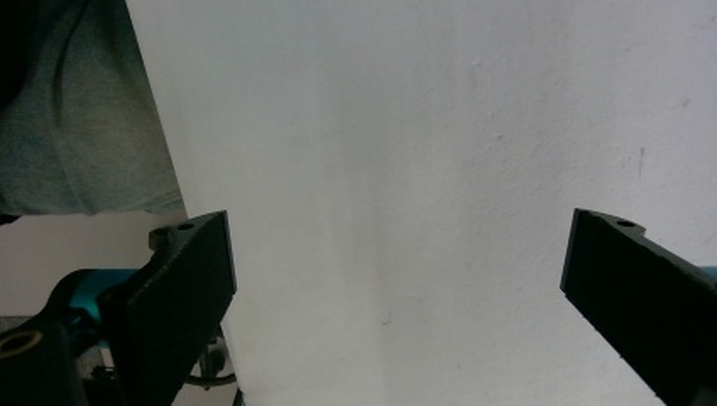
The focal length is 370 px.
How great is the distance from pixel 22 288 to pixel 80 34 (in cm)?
101.7

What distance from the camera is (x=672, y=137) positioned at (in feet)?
0.588

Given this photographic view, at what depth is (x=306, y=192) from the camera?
7.67 inches

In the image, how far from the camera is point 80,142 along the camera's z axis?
0.282 metres

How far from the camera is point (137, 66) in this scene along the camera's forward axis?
0.889 ft

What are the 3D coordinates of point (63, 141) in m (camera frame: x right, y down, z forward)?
(-0.224, -0.048, 0.278)

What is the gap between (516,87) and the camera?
0.175m

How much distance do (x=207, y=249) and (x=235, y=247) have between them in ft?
0.417

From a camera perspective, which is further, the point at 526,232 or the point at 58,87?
the point at 58,87

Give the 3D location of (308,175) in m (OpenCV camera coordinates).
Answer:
(-0.025, -0.015, 0.192)

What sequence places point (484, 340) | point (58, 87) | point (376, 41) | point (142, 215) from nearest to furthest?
point (376, 41), point (484, 340), point (58, 87), point (142, 215)

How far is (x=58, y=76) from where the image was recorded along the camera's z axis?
0.864 feet

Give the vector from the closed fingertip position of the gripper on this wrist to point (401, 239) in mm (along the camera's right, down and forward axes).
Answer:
(15, 11, 89)

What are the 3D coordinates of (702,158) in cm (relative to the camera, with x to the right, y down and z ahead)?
(17.2, -2.3, 18.2)

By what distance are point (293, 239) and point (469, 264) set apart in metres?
0.099

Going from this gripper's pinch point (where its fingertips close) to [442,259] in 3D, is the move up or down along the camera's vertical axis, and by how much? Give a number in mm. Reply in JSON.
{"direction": "down", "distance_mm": 23}

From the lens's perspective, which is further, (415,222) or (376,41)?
(415,222)

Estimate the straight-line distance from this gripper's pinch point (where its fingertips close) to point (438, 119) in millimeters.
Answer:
90

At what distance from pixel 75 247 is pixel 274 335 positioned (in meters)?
0.942

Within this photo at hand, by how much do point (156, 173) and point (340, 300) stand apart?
203 mm

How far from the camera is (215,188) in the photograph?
7.73 inches

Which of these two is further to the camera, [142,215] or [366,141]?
[142,215]

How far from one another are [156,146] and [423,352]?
0.257m

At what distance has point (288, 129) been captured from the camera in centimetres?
18.5

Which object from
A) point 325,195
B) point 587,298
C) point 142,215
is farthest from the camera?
point 142,215

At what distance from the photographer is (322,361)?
0.747 feet

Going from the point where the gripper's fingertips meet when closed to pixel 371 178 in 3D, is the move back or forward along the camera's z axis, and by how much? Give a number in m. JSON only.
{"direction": "forward", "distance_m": 0.079}
